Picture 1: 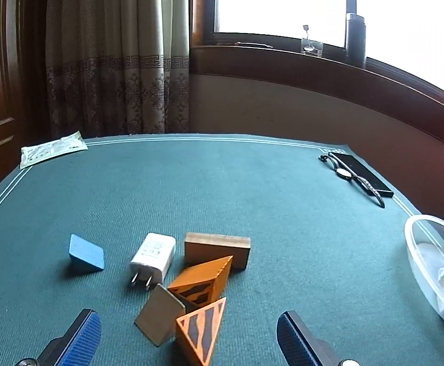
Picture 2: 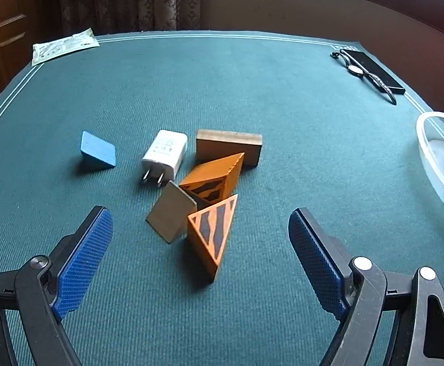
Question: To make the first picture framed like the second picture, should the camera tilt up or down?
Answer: Down.

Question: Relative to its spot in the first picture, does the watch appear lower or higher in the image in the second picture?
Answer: Higher.

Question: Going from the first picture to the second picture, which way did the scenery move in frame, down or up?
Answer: Up.

